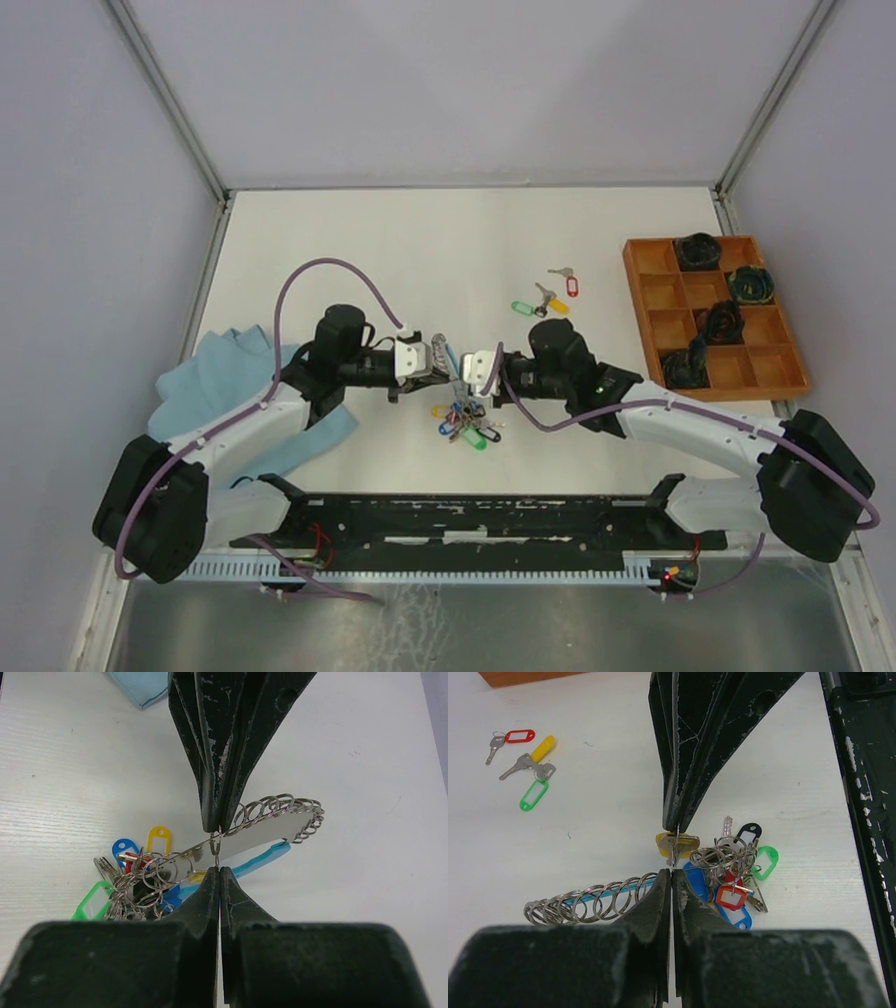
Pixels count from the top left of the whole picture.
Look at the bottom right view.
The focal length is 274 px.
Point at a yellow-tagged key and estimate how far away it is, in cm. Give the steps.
Position in the image: (678, 845)
Edges: (658, 849), (697, 849)
Apparent size = 697 − 658 = 39 px
Physical size ≈ 2.4 cm
Distance = focal length × physical size / apparent size = 274 × 2.4 / 39 = 16.9 cm
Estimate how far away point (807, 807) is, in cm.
28.2
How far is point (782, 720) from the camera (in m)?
0.33
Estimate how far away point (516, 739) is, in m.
0.40
